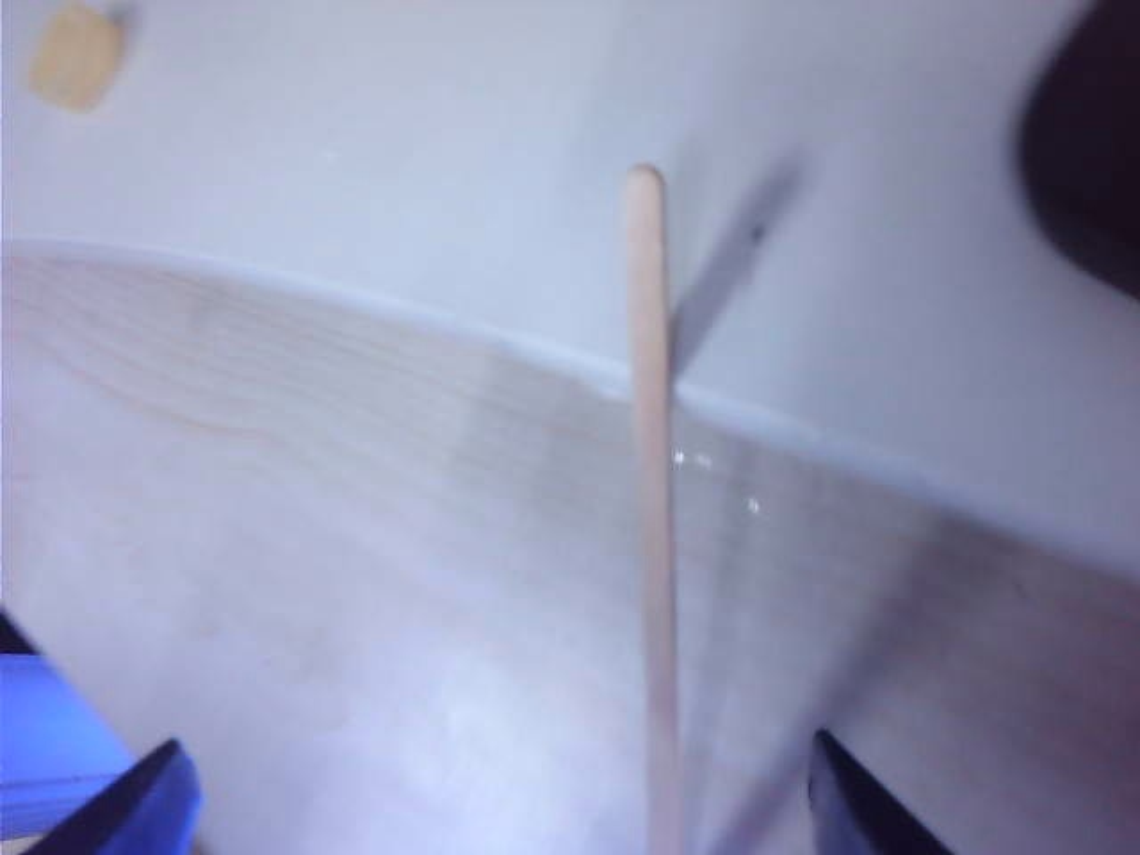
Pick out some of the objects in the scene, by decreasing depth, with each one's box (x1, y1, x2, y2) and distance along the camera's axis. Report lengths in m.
1. small beige block: [30, 4, 123, 110]; 0.252 m
2. wooden stick: [625, 166, 684, 855]; 0.118 m

